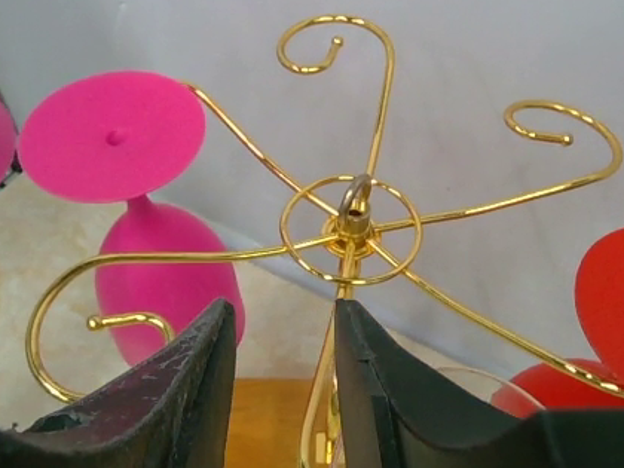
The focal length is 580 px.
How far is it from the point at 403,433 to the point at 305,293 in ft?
1.721

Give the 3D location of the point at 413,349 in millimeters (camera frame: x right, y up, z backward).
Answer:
(96, -110, -555)

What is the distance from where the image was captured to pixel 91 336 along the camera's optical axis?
0.563m

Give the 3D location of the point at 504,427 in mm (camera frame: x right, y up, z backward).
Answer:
(23, -23, -70)

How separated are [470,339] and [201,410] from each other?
47.3 cm

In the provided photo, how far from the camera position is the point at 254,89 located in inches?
18.06

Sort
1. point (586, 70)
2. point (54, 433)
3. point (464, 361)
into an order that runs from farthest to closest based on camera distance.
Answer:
point (464, 361)
point (586, 70)
point (54, 433)

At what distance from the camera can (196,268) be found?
297 mm

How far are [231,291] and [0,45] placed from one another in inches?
17.91

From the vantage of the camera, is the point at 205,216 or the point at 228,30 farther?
the point at 205,216

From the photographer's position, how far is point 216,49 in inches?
17.58

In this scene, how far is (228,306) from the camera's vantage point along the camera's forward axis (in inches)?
5.49

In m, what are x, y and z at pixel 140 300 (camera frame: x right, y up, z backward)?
(-0.085, -0.033, -0.287)

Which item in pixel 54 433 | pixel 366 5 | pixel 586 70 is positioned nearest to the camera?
pixel 54 433

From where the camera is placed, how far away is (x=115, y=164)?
226mm

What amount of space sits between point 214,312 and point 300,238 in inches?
17.27

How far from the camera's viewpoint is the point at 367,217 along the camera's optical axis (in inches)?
9.04

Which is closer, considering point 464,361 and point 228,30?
point 228,30

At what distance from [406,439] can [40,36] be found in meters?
0.594

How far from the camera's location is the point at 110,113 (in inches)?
9.58

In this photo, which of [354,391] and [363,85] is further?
[363,85]

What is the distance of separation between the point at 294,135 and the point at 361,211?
9.99 inches

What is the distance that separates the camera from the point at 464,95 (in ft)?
1.200
